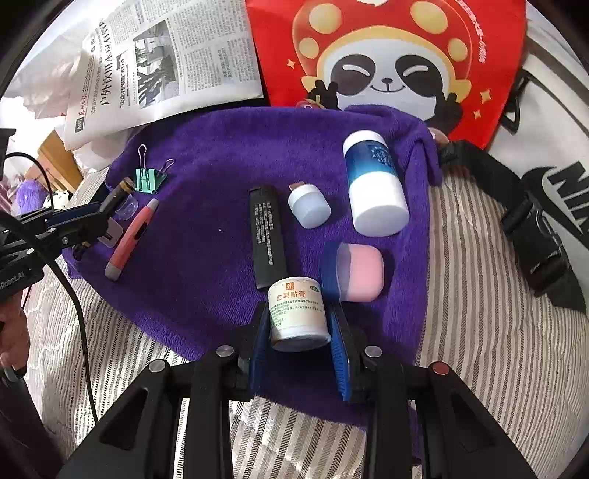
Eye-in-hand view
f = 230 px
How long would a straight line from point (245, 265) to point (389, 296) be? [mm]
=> Somewhere around 93 mm.
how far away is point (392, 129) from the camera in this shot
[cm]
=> Approximately 15.1 cm.
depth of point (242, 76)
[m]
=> Roughly 0.169 m from the viewpoint.
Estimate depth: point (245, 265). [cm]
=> Approximately 14.8 cm.
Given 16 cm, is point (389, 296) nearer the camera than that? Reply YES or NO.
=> YES
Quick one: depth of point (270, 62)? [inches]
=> It's roughly 6.0 in from the lens.
